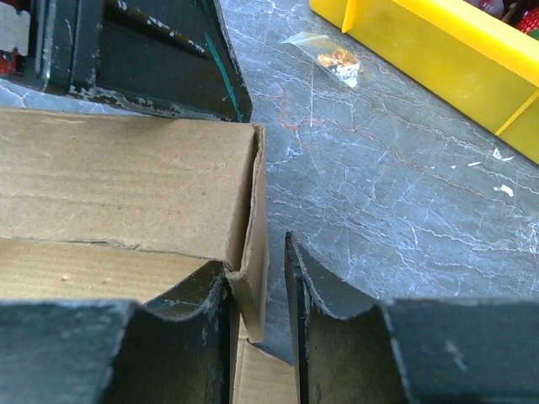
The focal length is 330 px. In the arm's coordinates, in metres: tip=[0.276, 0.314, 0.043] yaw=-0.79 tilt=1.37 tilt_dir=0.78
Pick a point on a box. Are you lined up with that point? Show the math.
Box: at (472, 59)
Spot straight below the gripper: (263, 242)
Offset right in the picture: about 0.118 m
Offset up in the picture: about 0.099 m
Picture right, in the arm's axes = (cos(yaw), sin(yaw)) = (cos(-0.79), sin(-0.79)) = (0.704, -0.710)
Picture up, in the arm's axes = (-sin(yaw), cos(yaw)) = (0.710, 0.704)
Move = offset right * picture right + offset up * picture up = 0.118 * (0.704, -0.710) + 0.099 * (0.710, 0.704) = (0.153, -0.014) m
Target = tip + move = (0.276, 0.314) + (0.153, -0.014) = (0.429, 0.300) m
Distance to move = sqrt(0.153^2 + (-0.014)^2) = 0.154 m
Lined up (within 0.02 m)? 0.154 >= 0.02, so no
